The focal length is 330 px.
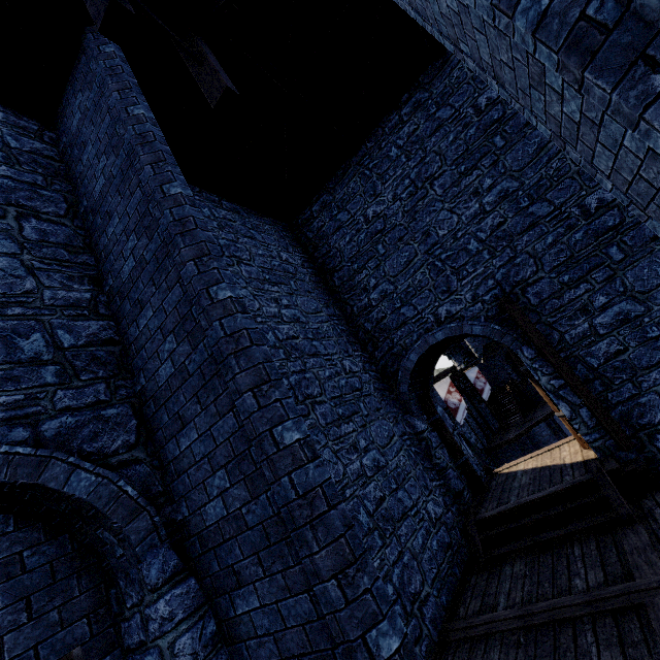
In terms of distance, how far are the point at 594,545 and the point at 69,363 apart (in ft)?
24.6

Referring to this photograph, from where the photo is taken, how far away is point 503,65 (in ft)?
9.44

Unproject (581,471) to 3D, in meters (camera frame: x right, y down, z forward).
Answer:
(4.72, 2.67, 6.21)

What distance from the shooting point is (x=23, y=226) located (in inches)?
163

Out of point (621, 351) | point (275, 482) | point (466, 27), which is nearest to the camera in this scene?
point (275, 482)

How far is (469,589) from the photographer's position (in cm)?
565

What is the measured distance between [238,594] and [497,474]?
8.20 m

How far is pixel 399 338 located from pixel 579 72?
7172 mm

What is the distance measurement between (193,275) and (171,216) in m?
0.83

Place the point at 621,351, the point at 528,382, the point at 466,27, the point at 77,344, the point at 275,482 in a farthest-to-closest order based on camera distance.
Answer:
1. the point at 528,382
2. the point at 621,351
3. the point at 77,344
4. the point at 466,27
5. the point at 275,482

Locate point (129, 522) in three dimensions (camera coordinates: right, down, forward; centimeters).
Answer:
(-184, 177, 303)

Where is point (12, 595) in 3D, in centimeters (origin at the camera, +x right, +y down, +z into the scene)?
(-269, 225, 280)

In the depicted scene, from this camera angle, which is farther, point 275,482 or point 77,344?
point 77,344

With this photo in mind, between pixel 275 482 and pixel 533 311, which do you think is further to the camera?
pixel 533 311

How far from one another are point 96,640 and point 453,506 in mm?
6712

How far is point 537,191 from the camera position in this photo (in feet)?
23.0

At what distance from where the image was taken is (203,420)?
3.17 metres

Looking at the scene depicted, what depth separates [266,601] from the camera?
2664 millimetres

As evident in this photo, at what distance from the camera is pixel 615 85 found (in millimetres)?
1620

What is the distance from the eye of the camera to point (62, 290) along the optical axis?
13.1 ft

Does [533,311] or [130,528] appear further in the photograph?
[533,311]

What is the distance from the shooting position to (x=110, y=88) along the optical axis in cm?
437

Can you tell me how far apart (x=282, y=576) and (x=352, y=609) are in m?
0.62
